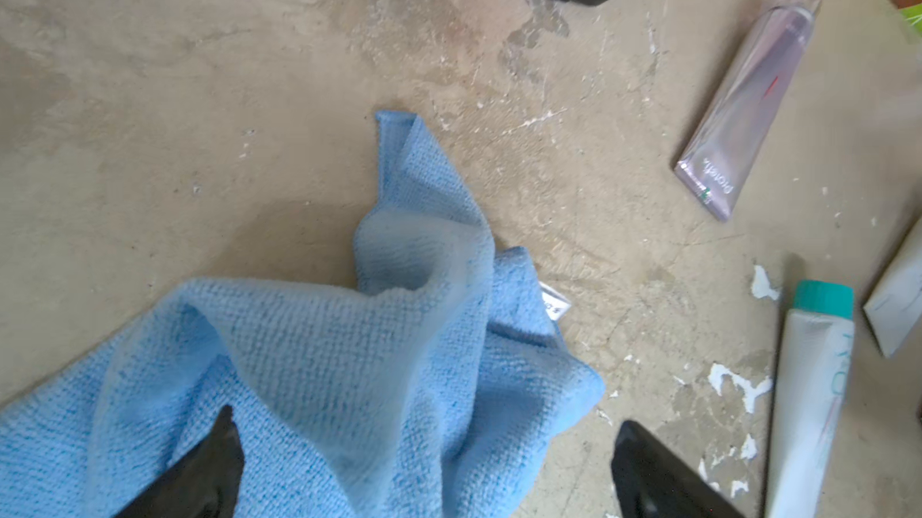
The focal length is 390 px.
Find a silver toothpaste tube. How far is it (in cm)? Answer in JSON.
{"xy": [719, 155], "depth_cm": 24.3}
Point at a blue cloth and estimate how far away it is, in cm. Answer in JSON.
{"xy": [404, 389], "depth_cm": 10.6}
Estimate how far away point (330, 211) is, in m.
0.164
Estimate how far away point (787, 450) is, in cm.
23.6
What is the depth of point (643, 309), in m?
0.221
